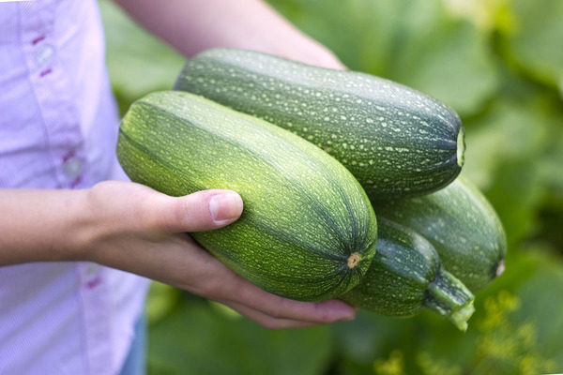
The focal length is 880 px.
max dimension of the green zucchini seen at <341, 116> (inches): 6.9
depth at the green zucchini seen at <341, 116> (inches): 20.9
